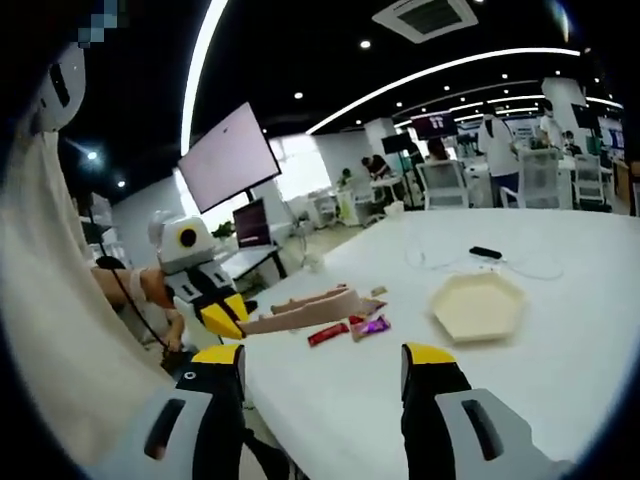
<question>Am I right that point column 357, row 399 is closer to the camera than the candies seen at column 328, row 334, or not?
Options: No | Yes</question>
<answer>Yes</answer>
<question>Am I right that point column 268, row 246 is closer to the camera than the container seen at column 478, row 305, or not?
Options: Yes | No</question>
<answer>No</answer>
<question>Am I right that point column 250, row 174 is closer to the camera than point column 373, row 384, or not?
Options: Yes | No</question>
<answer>No</answer>
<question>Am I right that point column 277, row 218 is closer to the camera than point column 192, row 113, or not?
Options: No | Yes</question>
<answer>No</answer>
